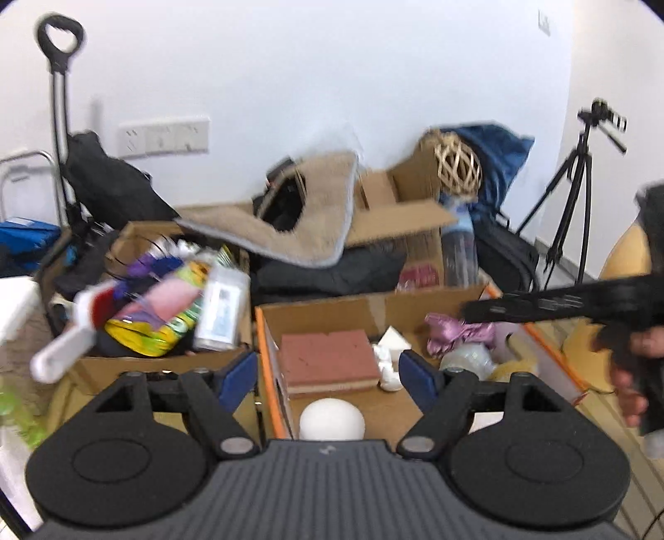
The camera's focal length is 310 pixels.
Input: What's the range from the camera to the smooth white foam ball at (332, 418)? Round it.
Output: The estimated depth of the smooth white foam ball at (332, 418) from the camera is 26 centimetres.
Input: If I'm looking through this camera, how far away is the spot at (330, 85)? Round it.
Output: From where the picture was taken, the spot at (330, 85) is about 70 centimetres away.
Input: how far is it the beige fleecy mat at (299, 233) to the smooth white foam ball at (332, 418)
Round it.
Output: The estimated distance from the smooth white foam ball at (332, 418) to the beige fleecy mat at (299, 233) is 30 centimetres.
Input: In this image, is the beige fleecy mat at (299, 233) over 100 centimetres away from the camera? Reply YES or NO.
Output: NO
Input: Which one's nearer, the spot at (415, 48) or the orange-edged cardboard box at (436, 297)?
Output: The spot at (415, 48) and the orange-edged cardboard box at (436, 297) differ in depth, and the closer of them is the orange-edged cardboard box at (436, 297).
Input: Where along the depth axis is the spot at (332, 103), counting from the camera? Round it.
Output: Looking through the camera, the spot at (332, 103) is about 72 centimetres away.
